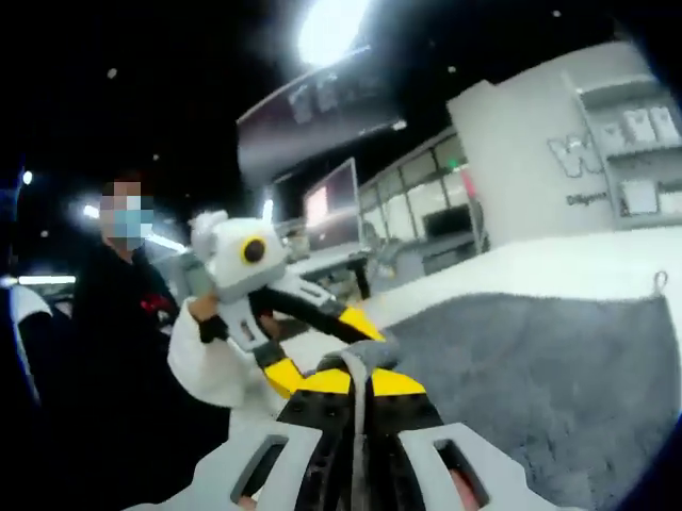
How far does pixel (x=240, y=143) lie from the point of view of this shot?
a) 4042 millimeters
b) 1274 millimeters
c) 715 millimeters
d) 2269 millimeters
c) 715 millimeters

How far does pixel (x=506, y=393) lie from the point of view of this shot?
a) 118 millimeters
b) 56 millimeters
a) 118 millimeters

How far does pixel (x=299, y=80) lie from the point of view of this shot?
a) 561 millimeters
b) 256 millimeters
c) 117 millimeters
a) 561 millimeters

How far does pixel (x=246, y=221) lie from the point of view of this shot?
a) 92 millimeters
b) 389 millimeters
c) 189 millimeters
c) 189 millimeters

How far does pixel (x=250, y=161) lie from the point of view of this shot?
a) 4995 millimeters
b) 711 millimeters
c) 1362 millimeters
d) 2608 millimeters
b) 711 millimeters

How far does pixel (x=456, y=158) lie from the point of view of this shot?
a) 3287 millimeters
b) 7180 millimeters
a) 3287 millimeters

